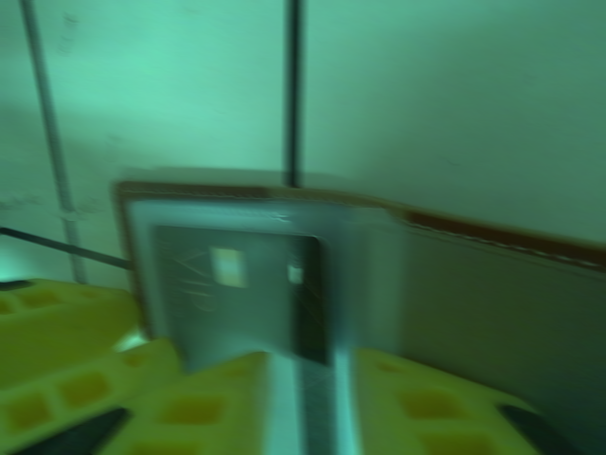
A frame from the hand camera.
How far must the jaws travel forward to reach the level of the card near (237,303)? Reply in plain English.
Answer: The forward offset of the card near (237,303) from the gripper's fingertips along the gripper's pointing direction is 2.1 cm.
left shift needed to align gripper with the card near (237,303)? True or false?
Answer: True
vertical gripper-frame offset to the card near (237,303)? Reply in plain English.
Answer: In the gripper frame, the vertical correction needed to align with the card near (237,303) is 0.4 cm up.
